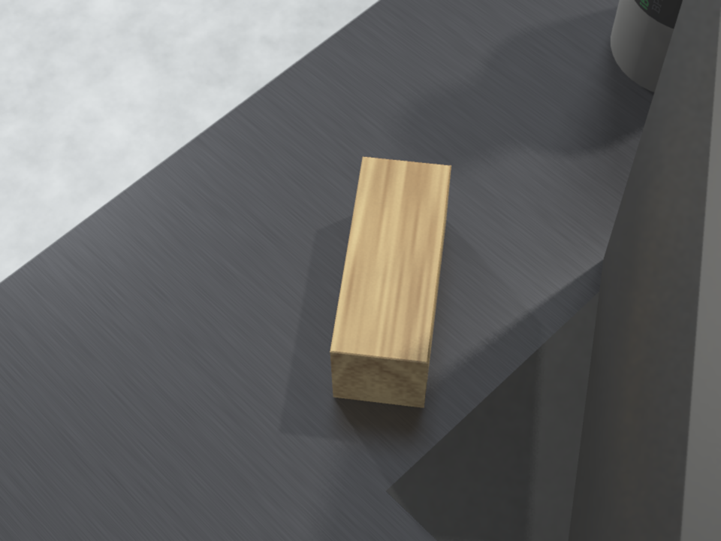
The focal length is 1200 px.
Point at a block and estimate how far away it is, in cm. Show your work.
Pixel: (390, 282)
Opposite edges: (374, 401), (403, 160)
Size in the image = sqrt((403 - 374)**2 + (401 - 160)**2) = 243 px
Real size ~ 9.2 cm
Depth = focal length * real size / size in the image = 1200 * 9.2 / 243 = 45.4 cm
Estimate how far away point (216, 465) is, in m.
0.436
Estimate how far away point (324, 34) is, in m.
1.389
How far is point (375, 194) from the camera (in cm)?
45.2
